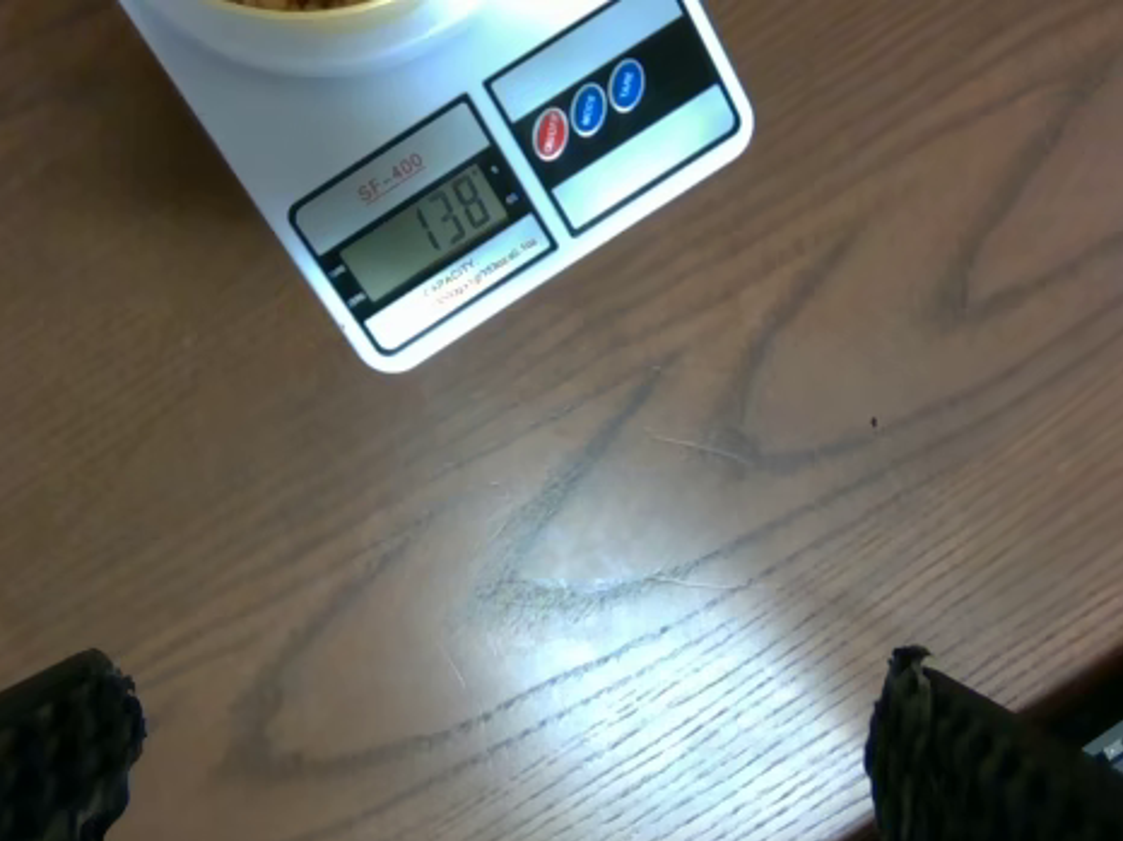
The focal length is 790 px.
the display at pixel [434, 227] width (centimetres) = 2.0
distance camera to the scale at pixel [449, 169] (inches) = 9.6
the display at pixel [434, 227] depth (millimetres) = 249
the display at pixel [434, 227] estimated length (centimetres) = 5.1
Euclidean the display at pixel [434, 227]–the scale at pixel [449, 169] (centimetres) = 1.8
